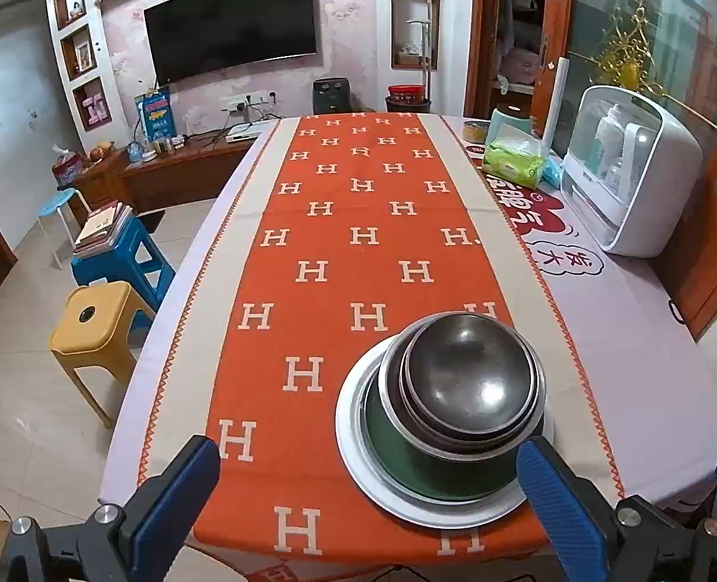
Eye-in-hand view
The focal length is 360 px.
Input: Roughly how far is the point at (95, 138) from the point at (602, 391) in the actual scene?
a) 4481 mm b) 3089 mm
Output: b) 3089 mm
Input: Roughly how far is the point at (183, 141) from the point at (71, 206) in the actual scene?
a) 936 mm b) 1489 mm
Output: a) 936 mm
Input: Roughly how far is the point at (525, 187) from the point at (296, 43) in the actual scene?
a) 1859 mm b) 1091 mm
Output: a) 1859 mm
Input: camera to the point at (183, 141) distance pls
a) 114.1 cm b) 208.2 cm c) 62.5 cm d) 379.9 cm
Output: b) 208.2 cm
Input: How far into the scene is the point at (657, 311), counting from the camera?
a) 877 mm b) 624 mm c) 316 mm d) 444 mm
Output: d) 444 mm
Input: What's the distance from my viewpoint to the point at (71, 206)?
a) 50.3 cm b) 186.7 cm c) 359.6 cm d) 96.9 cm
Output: b) 186.7 cm
